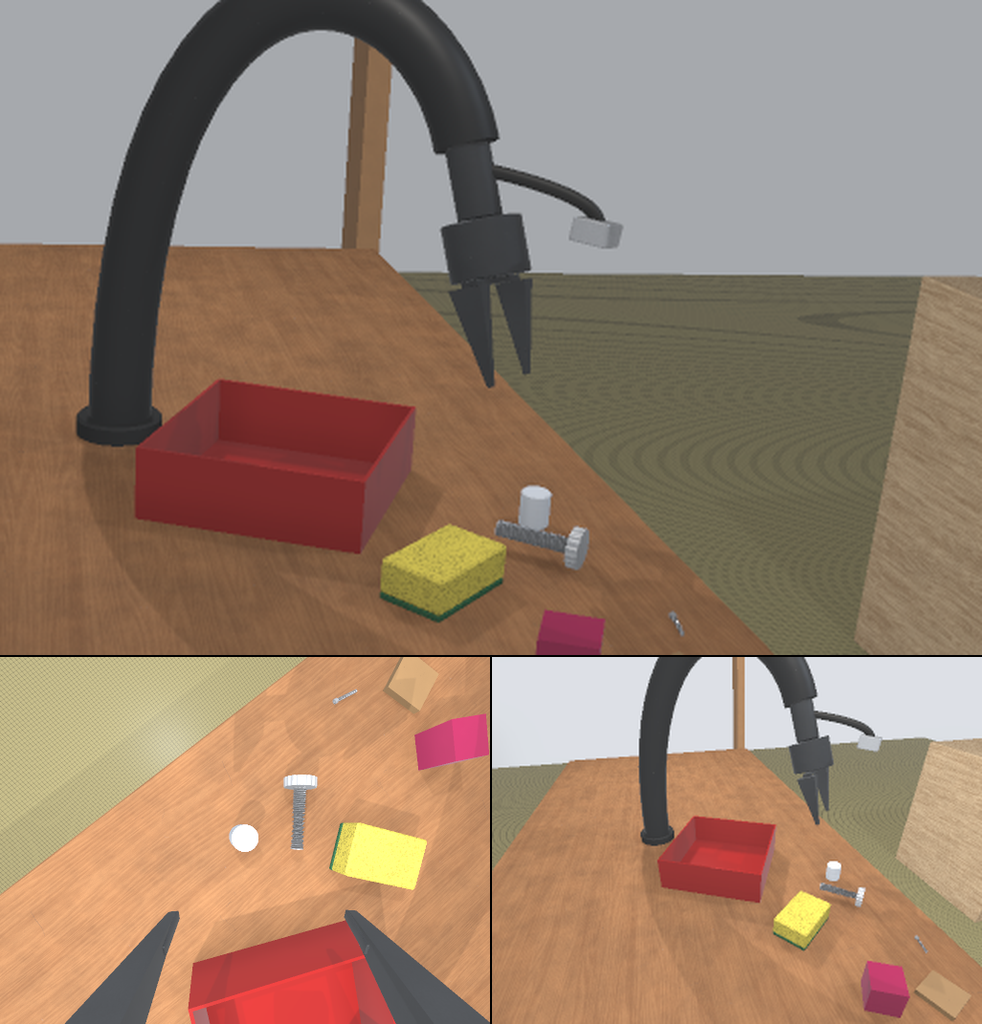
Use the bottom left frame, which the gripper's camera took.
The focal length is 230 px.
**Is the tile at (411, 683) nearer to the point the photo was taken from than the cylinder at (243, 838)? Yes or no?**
no

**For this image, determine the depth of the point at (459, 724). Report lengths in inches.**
It's 10.3 in away.

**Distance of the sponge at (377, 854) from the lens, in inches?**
Somewhere near 10.6 in.

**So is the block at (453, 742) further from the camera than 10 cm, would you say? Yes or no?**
yes

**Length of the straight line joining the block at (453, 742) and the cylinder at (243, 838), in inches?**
Approximately 10.6 in.

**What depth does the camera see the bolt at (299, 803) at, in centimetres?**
It's about 26.4 cm away.

